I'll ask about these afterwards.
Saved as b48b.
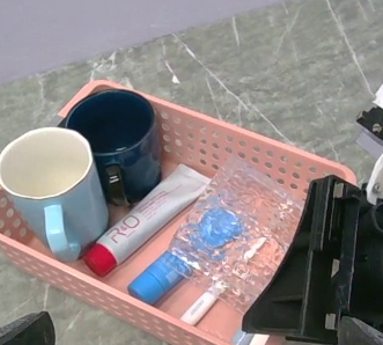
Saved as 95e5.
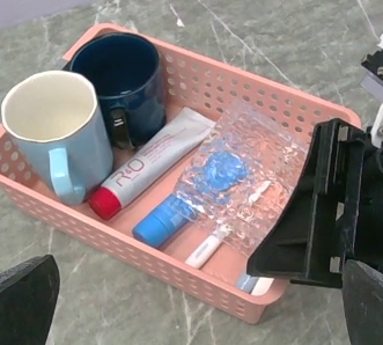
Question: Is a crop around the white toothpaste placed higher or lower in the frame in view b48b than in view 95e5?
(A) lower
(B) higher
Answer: (A)

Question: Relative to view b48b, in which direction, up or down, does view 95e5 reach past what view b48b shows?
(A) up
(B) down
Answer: (B)

